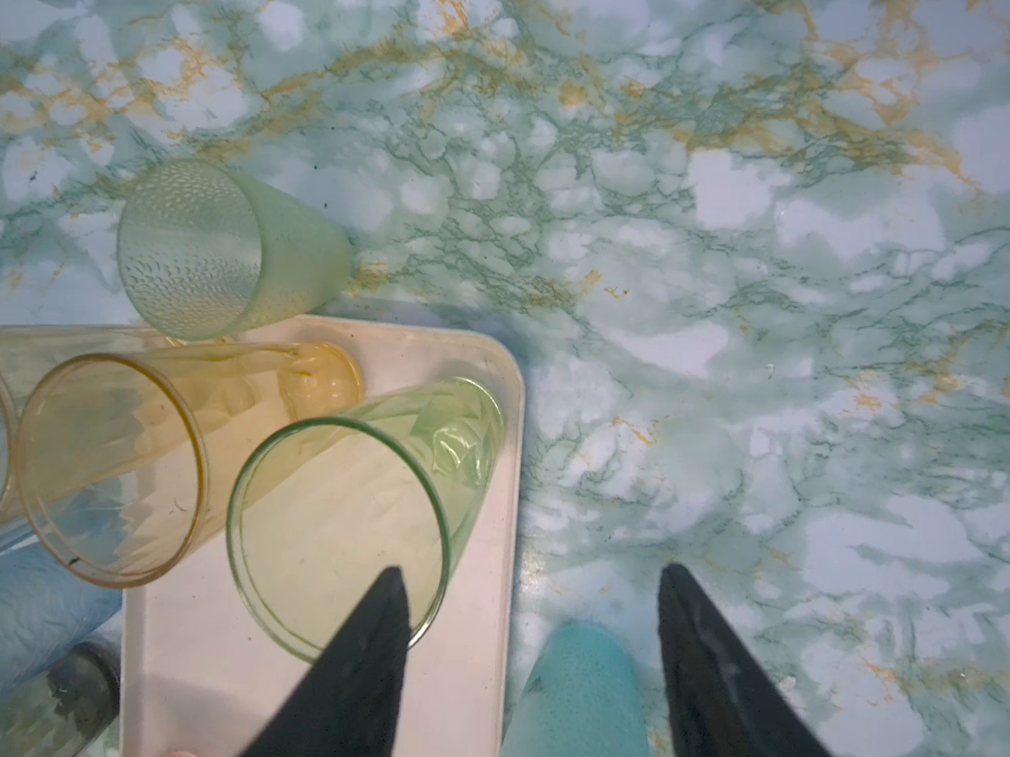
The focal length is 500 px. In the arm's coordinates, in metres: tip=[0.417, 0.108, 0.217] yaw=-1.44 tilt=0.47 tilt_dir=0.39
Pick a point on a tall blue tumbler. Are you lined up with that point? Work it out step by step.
Tall blue tumbler: at (25, 597)
Going straight down, the gripper lands at: (565, 398)
Offset right in the picture ≈ -0.324 m
Offset up in the picture ≈ -0.115 m
Picture right, in the arm's axes = (cos(yaw), sin(yaw)) = (cos(-1.44), sin(-1.44)) = (0.130, -0.991)
Picture up, in the arm's axes = (-sin(yaw), cos(yaw)) = (0.991, 0.130)
Move = offset right × picture right + offset up × picture up = -0.324 × (0.130, -0.991) + (-0.115) × (0.991, 0.130) = (-0.156, 0.306) m
New position = tip + move = (0.417, 0.108) + (-0.156, 0.306) = (0.261, 0.414) m
Distance to move = √((-0.156)² + 0.306²) = 0.343 m
Lined up (within 0.02 m)? 0.343 ≥ 0.02, so no
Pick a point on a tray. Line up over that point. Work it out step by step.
Tray: at (209, 679)
Going straight down, the gripper lands at: (565, 398)
Offset right in the picture ≈ -0.244 m
Offset up in the picture ≈ -0.189 m
Picture right, in the arm's axes = (cos(yaw), sin(yaw)) = (cos(-1.44), sin(-1.44)) = (0.130, -0.991)
Picture up, in the arm's axes = (-sin(yaw), cos(yaw)) = (0.991, 0.130)
Move = offset right × picture right + offset up × picture up = -0.244 × (0.130, -0.991) + (-0.189) × (0.991, 0.130) = (-0.219, 0.217) m
New position = tip + move = (0.417, 0.108) + (-0.219, 0.217) = (0.198, 0.325) m
Distance to move = √((-0.219)² + 0.217²) = 0.308 m
Lined up before the move (within 0.02 m)? 0.308 ≥ 0.02, so no
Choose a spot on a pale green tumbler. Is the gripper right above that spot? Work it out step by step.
Pale green tumbler: at (230, 256)
Going straight down, the gripper lands at: (565, 398)
Offset right in the picture ≈ -0.143 m
Offset up in the picture ≈ 0.071 m
Picture right, in the arm's axes = (cos(yaw), sin(yaw)) = (cos(-1.44), sin(-1.44)) = (0.130, -0.991)
Picture up, in the arm's axes = (-sin(yaw), cos(yaw)) = (0.991, 0.130)
Move = offset right × picture right + offset up × picture up = -0.143 × (0.130, -0.991) + 0.071 × (0.991, 0.130) = (0.052, 0.151) m
New position = tip + move = (0.417, 0.108) + (0.052, 0.151) = (0.469, 0.259) m
Distance to move = √(0.052² + 0.151²) = 0.160 m
Lined up (within 0.02 m)? 0.160 ≥ 0.02, so no
